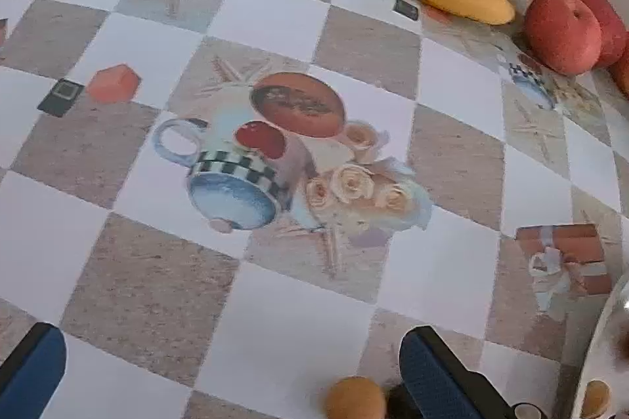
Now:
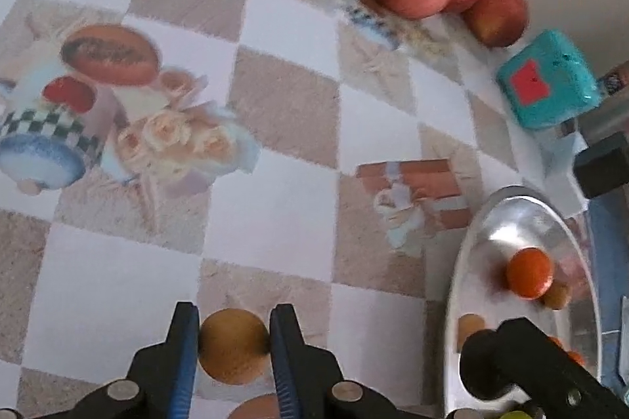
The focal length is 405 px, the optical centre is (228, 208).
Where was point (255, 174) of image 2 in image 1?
[428, 231]
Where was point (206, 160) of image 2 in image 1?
[386, 215]
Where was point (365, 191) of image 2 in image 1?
[521, 254]
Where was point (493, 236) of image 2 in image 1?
[627, 304]
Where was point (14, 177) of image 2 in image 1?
[206, 214]
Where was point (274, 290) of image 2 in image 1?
hidden
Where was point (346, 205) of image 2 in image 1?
[504, 266]
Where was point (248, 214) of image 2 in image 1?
[419, 269]
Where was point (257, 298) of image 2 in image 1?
hidden
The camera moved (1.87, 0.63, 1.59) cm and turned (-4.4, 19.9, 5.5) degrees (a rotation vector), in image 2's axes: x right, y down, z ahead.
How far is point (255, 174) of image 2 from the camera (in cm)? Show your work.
In image 1: (428, 231)
Lens distortion: too large to triangulate
Depth ≈ 19.7 cm
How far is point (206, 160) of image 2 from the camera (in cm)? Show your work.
In image 1: (386, 215)
Lens distortion: too large to triangulate
Depth ≈ 19.1 cm
